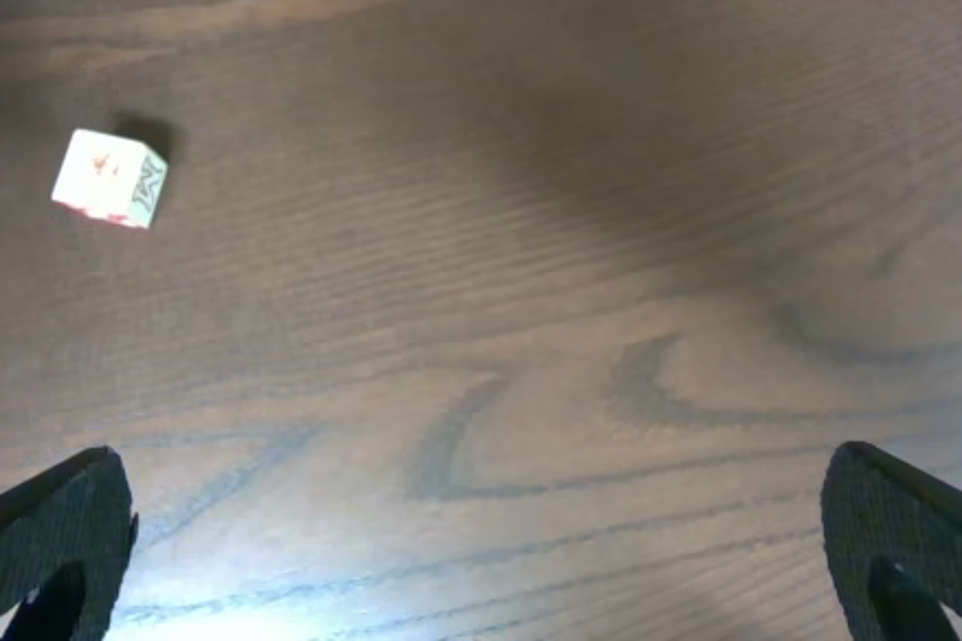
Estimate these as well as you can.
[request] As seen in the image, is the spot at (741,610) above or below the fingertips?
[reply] below
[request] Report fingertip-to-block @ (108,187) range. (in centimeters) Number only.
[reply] 24.2
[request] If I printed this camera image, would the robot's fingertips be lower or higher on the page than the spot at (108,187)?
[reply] lower
